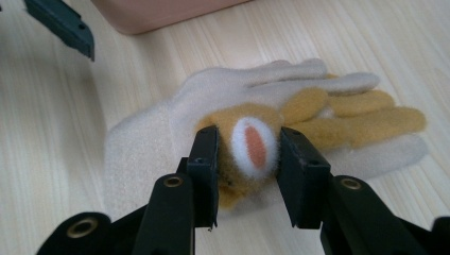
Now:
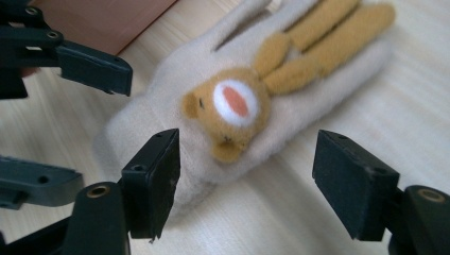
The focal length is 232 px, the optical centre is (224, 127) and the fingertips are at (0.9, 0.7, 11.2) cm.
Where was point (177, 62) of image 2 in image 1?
[207, 80]
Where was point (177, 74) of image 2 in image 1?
[203, 94]
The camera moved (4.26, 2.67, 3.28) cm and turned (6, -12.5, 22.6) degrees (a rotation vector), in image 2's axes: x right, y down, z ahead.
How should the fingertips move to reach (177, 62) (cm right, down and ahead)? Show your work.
Match in image 1: (207, 80)
Lens distortion: small
Without the rotation = (207, 80) rotated by (-6, 12.5, -22.6) degrees = (245, 104)
Disparity in x = 245 - 177 = 68 px
Pixels from centre = 245 - 224 = 21 px
Depth = (focal length * move right - pixels from centre * move ahead) / disparity = (232 * 4.26 - 21 * 3.28) / 68 = (988.32 - 68.88) / 68 = 919.44 / 68 = 13.5 cm
Right of the camera = (x - centre x) * depth / focal length = (177 - 224) * 13.5 / 232 = -2.7 cm
Down from the camera = (y - centre y) * depth / focal length = (62 - 127) * 13.5 / 232 = -3.8 cm
From the fingertips = (right, down, depth) - fingertips = (-2.7, -3.8, 13.5) - (0.9, 0.7, 11.2) = (-3.6, -4.5, 2.3) cm
If I closed now, would that point be between the fingertips? no
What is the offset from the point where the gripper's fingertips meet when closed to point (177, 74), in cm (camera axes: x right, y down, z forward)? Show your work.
Match in image 1: (203, 94)
Lens distortion: small
Without the rotation = (203, 94) rotated by (-6, 12.5, -22.6) degrees = (246, 119)
Disparity in x = 246 - 177 = 69 px
Pixels from centre = 246 - 224 = 22 px
Depth = (focal length * move right - pixels from centre * move ahead) / disparity = (232 * 4.26 - 22 * 3.28) / 69 = (988.32 - 72.16) / 69 = 916.16 / 69 = 13.3 cm
Right of the camera = (x - centre x) * depth / focal length = (177 - 224) * 13.3 / 232 = -2.7 cm
Down from the camera = (y - centre y) * depth / focal length = (74 - 127) * 13.3 / 232 = -3.0 cm
From the fingertips = (right, down, depth) - fingertips = (-2.7, -3.0, 13.3) - (0.9, 0.7, 11.2) = (-3.6, -3.7, 2.1) cm
If I closed now, would that point be between the fingertips? no
